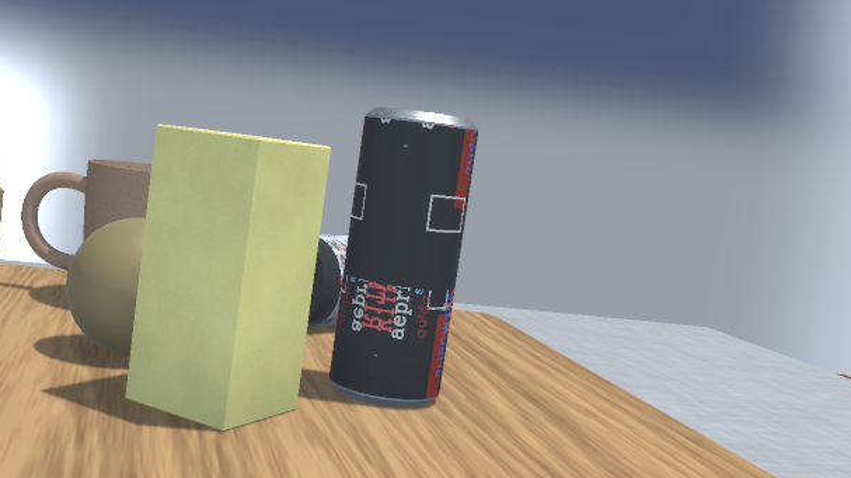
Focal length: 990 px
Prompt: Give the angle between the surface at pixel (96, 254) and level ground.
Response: about 60°

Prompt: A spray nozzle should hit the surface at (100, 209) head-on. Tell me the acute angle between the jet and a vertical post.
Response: about 87°

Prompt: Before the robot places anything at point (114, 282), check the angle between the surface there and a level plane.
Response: about 78°

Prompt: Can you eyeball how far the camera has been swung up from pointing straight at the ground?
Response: about 85°

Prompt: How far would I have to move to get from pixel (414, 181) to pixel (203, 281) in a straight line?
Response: about 11 cm

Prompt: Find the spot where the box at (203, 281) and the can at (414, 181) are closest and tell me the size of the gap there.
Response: about 4 cm

